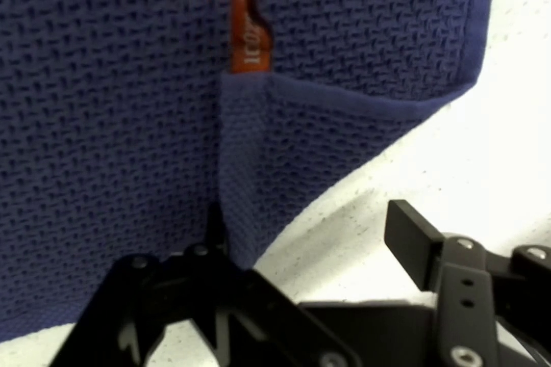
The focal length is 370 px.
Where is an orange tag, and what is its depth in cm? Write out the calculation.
Pixel: (251, 48)
Edges: (230, 36), (271, 36)
Apparent size = 271 − 230 = 41 px
True size ≈ 1.2 cm
Distance from the camera = focal length × true size ÷ apparent size = 370 × 1.2 ÷ 41 = 10.8 cm
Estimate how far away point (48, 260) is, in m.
0.144
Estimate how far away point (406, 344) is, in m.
0.082
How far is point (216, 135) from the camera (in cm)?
13.2
